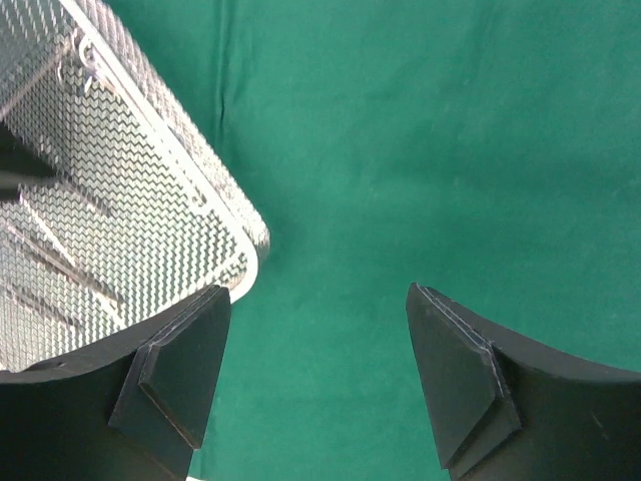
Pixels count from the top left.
- Range to the surface at (538,398) in mm? Format: JSON
- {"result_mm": 62}
- how far is the surface at (538,398) from the surface at (445,386) in real life
Measure in mm. Format: JSON
- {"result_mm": 48}
- Can you tell how far the surface at (328,300) is from the camera in mm? Format: JSON
- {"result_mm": 323}
